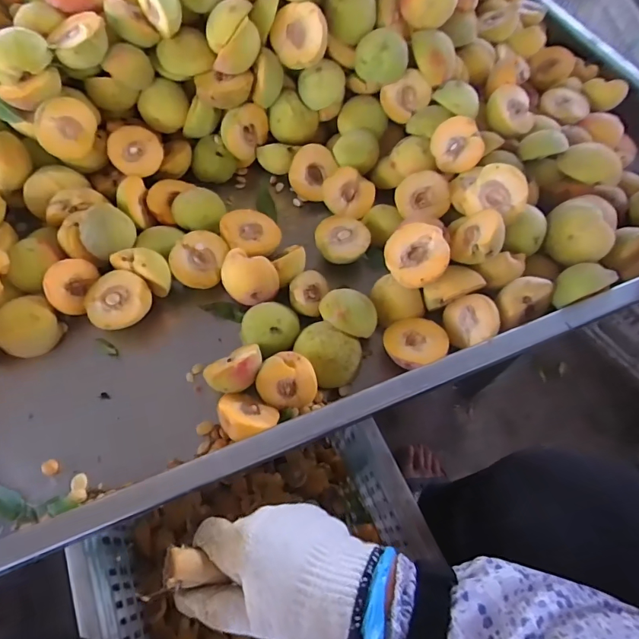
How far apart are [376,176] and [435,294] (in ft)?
0.673

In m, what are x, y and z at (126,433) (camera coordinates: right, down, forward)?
(-0.178, 0.105, 0.403)

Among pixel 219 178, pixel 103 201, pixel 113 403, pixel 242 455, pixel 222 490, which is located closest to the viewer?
pixel 242 455

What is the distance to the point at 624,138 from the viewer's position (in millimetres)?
566

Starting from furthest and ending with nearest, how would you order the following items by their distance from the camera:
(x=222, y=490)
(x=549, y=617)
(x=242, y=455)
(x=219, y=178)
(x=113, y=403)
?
(x=222, y=490), (x=219, y=178), (x=113, y=403), (x=242, y=455), (x=549, y=617)

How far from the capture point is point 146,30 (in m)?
0.481

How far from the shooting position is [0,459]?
0.384m

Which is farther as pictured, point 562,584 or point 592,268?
point 592,268

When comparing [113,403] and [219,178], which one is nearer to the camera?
[113,403]

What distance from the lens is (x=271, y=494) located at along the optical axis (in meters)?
0.638

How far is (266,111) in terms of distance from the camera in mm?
535

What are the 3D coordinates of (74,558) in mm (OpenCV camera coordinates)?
(-255, 248, 454)

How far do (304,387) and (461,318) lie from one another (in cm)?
17.7

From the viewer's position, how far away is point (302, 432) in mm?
359

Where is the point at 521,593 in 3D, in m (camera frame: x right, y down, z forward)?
(0.124, 0.169, 0.269)

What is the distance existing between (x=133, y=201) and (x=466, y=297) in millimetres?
373

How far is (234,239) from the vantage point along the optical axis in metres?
0.478

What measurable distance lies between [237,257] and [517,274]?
11.19 inches

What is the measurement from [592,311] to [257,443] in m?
0.337

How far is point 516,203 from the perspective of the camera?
0.434 m

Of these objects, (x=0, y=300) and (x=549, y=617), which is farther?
(x=0, y=300)

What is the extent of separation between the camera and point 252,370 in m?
0.391

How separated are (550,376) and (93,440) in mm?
832
